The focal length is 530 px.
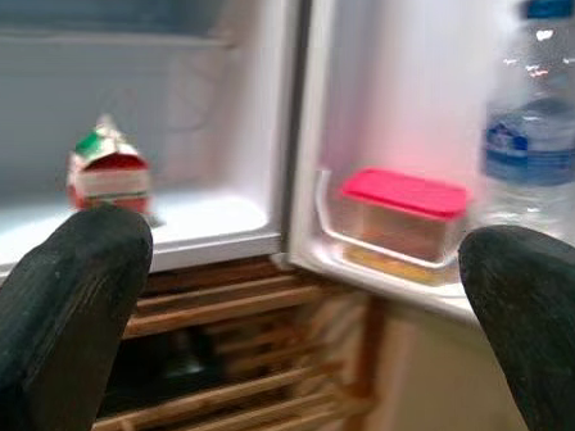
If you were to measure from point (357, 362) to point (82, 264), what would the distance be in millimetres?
693

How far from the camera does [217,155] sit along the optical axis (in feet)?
2.210

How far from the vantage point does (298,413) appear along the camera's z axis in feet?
2.314

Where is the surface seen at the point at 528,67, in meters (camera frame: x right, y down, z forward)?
(0.151, -0.093, 0.327)

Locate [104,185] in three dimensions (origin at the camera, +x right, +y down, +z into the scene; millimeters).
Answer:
(-180, -29, 497)

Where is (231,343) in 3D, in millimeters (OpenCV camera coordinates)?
(-81, 181, 742)

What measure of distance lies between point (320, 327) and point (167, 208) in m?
0.302

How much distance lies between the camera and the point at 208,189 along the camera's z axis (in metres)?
0.657

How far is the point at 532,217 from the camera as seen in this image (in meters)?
0.350

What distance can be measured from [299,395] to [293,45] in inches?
19.51

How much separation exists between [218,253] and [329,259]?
0.509 ft

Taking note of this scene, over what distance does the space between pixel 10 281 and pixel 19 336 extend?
0.011m

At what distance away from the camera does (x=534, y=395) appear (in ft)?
0.267

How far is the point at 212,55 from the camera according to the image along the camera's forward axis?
622 mm

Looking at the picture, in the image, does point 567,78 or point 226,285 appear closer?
point 567,78

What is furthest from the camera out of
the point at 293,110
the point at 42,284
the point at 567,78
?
the point at 293,110

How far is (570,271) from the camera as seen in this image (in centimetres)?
7.5

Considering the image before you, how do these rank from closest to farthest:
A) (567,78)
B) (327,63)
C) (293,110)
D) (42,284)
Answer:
(42,284) → (567,78) → (327,63) → (293,110)

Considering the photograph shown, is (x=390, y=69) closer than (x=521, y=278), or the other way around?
(x=521, y=278)

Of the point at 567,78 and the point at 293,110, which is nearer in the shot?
the point at 567,78

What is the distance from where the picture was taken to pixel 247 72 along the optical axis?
1.874 ft

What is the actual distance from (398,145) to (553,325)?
0.391m

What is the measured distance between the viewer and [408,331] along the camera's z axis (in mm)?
647
